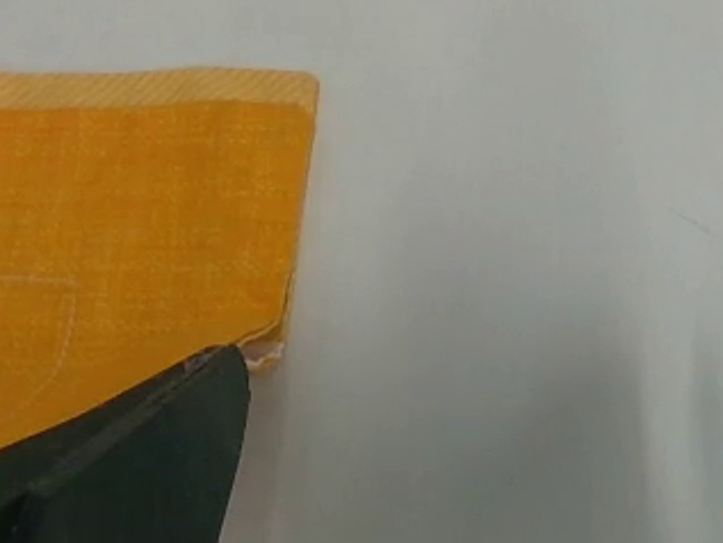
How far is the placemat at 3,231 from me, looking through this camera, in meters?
The depth is 0.22m.

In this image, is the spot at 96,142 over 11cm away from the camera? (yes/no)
yes

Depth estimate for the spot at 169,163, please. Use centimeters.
Roughly 22cm.

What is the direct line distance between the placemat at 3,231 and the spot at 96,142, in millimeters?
The distance is about 30mm.

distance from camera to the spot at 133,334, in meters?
Its depth is about 0.20m.

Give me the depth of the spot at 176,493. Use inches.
Maybe 5in.

